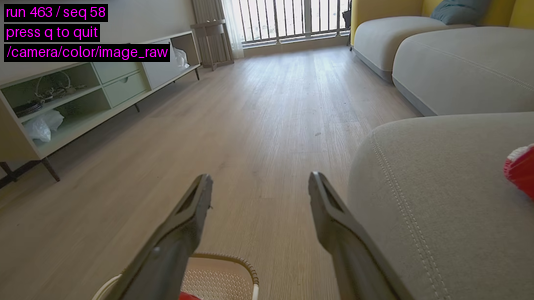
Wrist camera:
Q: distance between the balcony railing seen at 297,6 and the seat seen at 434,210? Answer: About 3.67 m
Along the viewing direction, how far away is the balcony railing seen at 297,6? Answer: About 3.30 m
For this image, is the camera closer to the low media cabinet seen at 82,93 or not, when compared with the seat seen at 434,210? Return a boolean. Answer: False
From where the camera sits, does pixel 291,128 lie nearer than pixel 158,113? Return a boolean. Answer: True
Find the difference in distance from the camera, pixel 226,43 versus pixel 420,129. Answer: About 2.72 m
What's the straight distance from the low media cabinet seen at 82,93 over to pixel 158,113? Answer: About 0.61 m
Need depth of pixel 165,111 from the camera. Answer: About 1.87 m
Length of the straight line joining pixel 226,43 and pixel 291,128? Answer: About 2.36 m
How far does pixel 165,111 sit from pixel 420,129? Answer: About 1.81 m
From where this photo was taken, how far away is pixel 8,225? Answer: About 0.92 m
